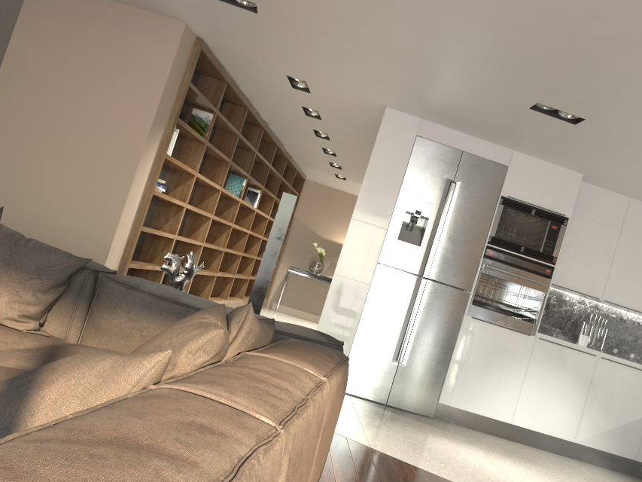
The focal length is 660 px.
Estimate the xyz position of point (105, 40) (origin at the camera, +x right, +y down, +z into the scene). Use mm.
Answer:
(-1686, -1581, 5392)

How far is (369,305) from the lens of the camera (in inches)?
227

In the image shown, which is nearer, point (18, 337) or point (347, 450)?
point (18, 337)

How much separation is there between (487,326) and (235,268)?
14.2 feet

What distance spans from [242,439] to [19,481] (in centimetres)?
44

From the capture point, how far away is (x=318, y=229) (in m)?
12.4

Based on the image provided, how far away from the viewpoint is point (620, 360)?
582 cm

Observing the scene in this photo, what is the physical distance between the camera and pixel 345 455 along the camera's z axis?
3.74 meters

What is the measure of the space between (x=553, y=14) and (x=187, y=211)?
501 centimetres

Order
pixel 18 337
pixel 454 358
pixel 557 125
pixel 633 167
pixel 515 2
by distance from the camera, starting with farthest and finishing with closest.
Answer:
pixel 454 358, pixel 633 167, pixel 557 125, pixel 515 2, pixel 18 337

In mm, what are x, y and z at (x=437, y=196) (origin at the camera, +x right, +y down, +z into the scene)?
(1034, -390, 5798)

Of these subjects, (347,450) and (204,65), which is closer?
(347,450)

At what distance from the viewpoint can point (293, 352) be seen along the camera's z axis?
2.12m

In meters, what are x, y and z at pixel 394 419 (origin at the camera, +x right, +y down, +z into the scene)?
(0.59, 1.41, 5.23)

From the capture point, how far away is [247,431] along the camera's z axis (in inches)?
44.0

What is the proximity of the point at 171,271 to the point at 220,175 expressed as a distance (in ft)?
13.4

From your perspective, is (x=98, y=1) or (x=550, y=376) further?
(x=550, y=376)

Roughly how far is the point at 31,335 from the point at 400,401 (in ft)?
12.3

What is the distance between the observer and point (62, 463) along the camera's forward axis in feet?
2.42

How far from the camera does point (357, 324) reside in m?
5.74

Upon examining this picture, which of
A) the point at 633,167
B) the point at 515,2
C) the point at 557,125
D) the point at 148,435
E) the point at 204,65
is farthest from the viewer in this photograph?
the point at 204,65

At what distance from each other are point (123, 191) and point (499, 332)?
336 cm

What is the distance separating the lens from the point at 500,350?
227 inches
